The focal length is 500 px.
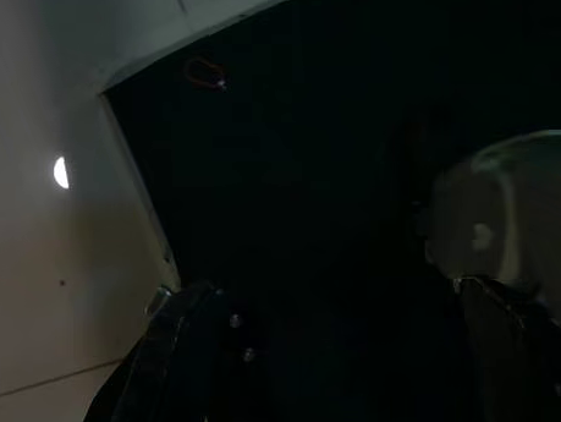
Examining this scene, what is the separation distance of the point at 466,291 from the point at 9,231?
70.3 cm

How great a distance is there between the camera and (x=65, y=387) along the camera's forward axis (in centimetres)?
70.5

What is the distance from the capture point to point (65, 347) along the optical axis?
2.289ft

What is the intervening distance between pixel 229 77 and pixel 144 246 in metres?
0.242

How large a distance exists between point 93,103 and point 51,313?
0.957ft

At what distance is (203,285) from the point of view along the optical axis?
10.5cm

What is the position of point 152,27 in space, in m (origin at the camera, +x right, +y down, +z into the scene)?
(-0.156, -0.223, 0.622)

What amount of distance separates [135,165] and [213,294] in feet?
1.888

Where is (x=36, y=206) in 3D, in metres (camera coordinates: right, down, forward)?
(-0.323, -0.006, 0.675)

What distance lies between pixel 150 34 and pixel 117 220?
0.778 ft

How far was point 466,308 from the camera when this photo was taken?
111 millimetres

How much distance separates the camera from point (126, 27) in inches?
24.60

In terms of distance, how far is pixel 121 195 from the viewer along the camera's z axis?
2.147 ft

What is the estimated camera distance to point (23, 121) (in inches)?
25.94

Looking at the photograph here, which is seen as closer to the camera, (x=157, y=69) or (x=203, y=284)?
(x=203, y=284)

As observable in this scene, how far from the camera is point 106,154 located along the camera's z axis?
0.648 meters

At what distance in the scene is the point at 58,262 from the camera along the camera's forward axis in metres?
0.683

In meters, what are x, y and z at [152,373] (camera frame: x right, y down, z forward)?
(-0.020, 0.025, 0.077)

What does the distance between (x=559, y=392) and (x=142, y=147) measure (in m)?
0.621
